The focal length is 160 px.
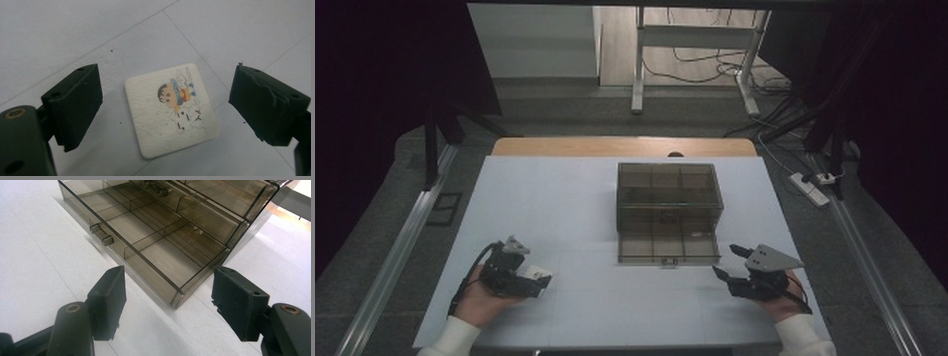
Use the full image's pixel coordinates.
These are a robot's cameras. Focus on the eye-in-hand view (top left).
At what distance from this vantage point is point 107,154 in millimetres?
113

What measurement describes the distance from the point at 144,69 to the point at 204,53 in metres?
0.05

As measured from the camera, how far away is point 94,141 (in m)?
0.11

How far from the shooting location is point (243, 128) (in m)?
0.12

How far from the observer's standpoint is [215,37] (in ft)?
0.45

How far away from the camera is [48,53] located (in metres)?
0.12

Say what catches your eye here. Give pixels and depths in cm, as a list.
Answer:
- small white square card [171,109]: 11.7 cm

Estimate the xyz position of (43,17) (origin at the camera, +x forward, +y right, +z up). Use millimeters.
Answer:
(131, -93, 59)

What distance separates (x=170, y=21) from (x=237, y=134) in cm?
10.7

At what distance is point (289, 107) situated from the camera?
6.2cm

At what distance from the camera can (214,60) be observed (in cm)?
13.3

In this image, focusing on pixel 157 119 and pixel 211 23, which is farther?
pixel 211 23

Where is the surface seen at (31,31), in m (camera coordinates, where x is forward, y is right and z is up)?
(0.127, -0.100, 0.045)

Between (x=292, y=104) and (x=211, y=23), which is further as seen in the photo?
(x=211, y=23)

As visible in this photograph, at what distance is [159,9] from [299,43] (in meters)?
0.13

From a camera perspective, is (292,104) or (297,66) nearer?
(292,104)

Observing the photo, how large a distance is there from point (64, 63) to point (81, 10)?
0.160ft

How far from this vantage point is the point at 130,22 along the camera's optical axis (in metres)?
0.14
